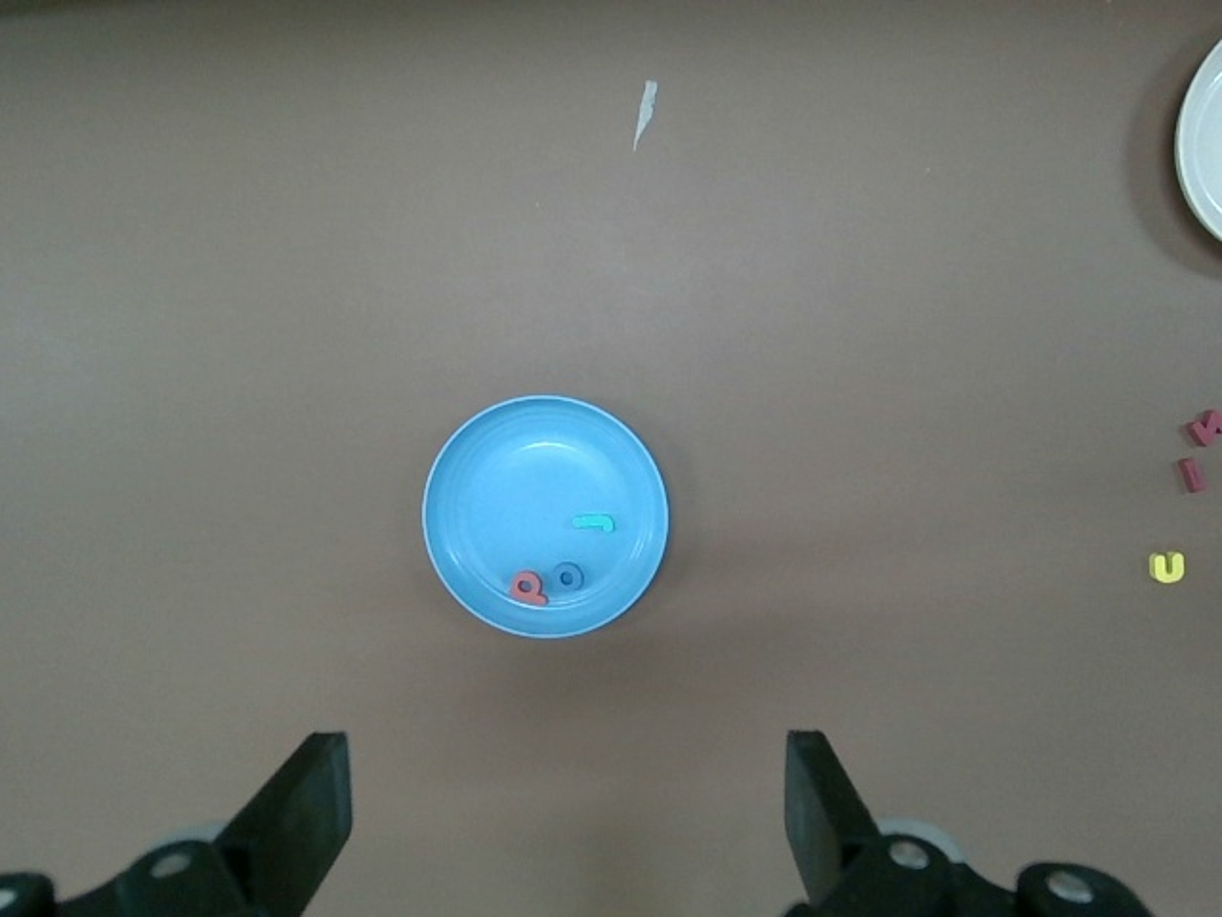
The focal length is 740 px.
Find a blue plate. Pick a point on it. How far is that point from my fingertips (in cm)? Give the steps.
Where the fingertips would meet: at (570, 746), depth ≈ 16.4 cm
Blue plate: at (545, 488), depth ≈ 61.2 cm
Ahead = object depth - fingertip depth = 61.2 - 16.4 = 44.8 cm
Right of the fingertips ≈ -4.9 cm
Down from the fingertips ≈ -4.5 cm
Distance = sqrt(ahead^2 + right^2 + down^2) = sqrt(44.8^2 + (-4.9)^2 + (-4.5)^2) = 45.3 cm
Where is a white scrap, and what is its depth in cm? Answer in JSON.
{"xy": [652, 85], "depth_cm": 57.9}
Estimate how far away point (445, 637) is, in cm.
63.4
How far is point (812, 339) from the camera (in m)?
0.596
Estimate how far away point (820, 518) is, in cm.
61.1
